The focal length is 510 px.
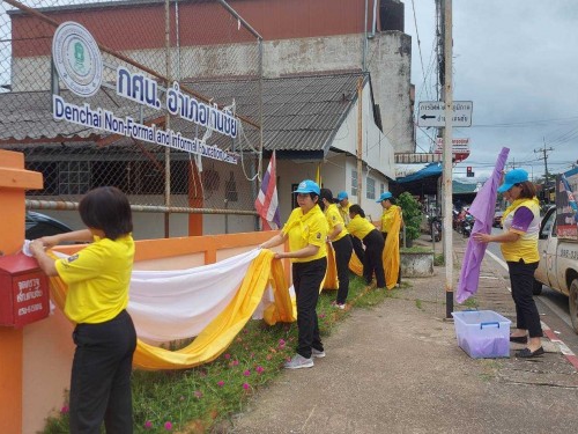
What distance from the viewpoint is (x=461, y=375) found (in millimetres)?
4592

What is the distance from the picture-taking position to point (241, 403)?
383 cm

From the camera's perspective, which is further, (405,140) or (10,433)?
(405,140)

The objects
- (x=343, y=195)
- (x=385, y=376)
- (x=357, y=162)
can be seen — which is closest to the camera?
(x=385, y=376)

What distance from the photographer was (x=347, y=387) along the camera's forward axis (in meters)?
4.31

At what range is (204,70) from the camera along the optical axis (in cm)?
2186

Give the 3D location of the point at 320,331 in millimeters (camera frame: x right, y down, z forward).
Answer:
(375, 1345, 5964)

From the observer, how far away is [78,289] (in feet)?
8.37

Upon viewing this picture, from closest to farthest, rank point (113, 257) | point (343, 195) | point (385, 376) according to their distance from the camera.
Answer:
point (113, 257) → point (385, 376) → point (343, 195)

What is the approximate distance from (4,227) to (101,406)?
3.51 ft

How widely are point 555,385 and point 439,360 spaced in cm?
109

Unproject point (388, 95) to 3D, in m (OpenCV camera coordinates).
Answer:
(4.71, -5.71, 23.75)

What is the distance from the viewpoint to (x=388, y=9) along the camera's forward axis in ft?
80.9

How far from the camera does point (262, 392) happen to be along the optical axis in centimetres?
417

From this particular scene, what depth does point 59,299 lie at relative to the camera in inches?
114

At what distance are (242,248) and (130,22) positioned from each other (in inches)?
528

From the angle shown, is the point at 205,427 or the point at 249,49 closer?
the point at 205,427

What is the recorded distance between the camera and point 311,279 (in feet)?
16.1

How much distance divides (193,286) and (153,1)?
17.6 m

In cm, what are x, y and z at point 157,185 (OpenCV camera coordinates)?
(-255, -61, 996)

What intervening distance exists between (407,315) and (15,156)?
566cm

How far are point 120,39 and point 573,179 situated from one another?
1269 cm

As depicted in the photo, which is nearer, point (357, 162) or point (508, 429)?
point (508, 429)
